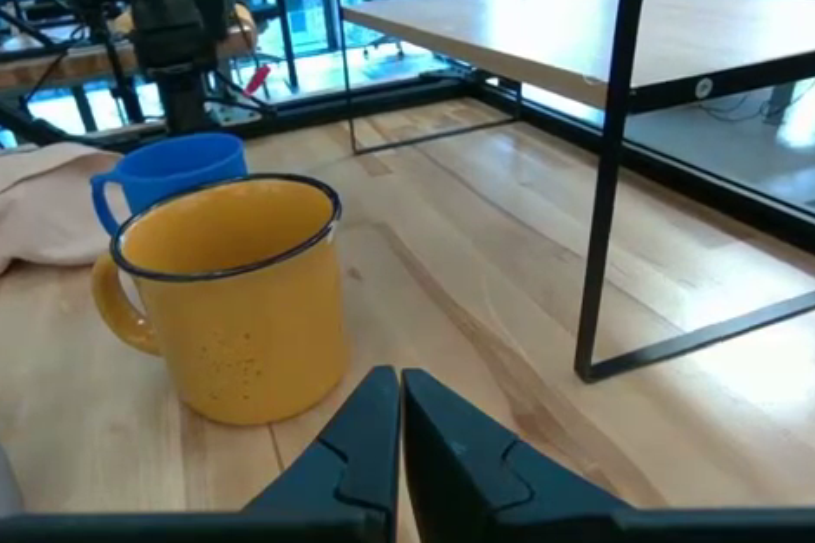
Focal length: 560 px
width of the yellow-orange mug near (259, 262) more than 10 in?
no
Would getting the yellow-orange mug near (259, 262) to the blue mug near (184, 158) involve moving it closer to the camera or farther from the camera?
farther
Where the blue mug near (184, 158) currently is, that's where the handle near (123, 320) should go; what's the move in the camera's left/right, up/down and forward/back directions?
0.1 in to the right, 4.3 in up, 3.7 in forward
